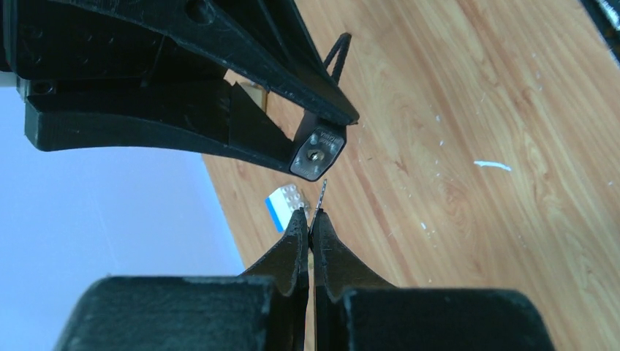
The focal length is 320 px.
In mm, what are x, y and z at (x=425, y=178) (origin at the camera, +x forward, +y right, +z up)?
(359, 125, 1)

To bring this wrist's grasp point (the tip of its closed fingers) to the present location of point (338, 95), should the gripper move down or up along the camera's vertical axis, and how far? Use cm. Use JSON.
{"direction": "up", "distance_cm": 5.7}

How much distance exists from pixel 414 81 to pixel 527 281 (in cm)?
23.1

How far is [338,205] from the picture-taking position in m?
0.468

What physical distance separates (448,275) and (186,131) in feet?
1.092

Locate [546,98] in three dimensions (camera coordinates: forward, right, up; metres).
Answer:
(0.263, 0.194, 0.067)

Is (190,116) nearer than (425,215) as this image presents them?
Yes

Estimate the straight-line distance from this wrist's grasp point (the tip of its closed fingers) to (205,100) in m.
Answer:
0.083

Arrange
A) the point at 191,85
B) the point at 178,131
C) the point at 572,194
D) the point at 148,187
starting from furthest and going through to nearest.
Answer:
the point at 148,187 → the point at 572,194 → the point at 191,85 → the point at 178,131

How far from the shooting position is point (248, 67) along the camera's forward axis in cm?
12.4

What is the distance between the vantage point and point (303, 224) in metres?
0.118

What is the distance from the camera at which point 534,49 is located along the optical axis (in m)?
0.262

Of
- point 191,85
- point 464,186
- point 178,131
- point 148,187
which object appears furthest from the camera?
point 148,187

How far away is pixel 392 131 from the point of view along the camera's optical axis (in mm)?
377

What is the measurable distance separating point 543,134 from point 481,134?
5.1 centimetres

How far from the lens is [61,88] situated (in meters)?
0.122

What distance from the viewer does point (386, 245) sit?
421 mm

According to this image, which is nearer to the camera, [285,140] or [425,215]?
[285,140]

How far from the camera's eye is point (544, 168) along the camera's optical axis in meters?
0.275

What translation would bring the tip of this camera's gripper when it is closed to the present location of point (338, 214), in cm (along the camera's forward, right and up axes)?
(32.5, 3.5, -3.6)

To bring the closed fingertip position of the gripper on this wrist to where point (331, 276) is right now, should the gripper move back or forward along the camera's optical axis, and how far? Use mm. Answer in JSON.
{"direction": "back", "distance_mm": 74}

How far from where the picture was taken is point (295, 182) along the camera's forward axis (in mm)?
530

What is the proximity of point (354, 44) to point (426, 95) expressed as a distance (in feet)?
0.385

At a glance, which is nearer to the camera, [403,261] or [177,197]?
[403,261]

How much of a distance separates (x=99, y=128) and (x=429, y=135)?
30.5 centimetres

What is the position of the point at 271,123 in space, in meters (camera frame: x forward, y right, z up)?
(0.181, -0.025, 0.031)
